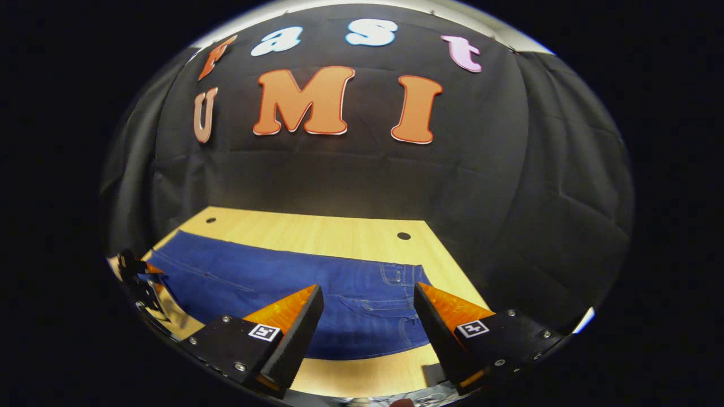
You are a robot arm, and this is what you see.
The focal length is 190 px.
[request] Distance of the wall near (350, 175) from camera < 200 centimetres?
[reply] yes
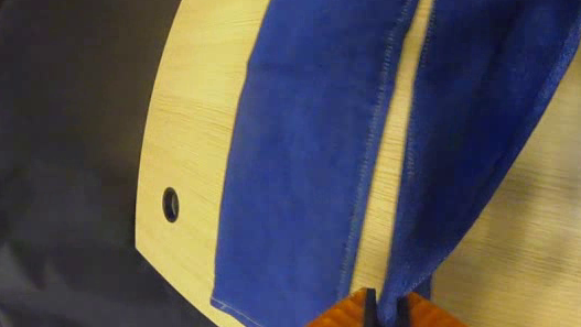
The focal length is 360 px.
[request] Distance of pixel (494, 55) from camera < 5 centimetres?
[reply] no
